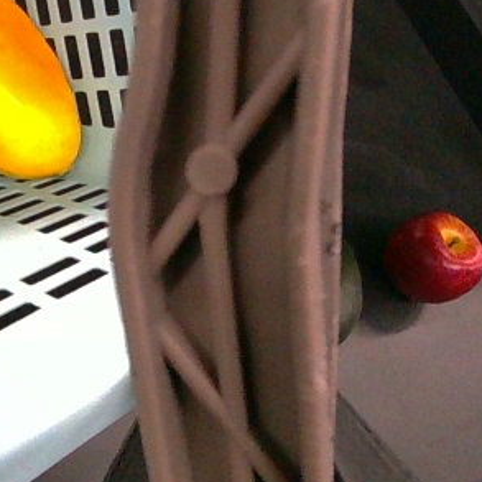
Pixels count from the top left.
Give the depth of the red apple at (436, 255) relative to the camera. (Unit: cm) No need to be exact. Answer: 55 centimetres
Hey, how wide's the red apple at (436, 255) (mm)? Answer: 80 millimetres
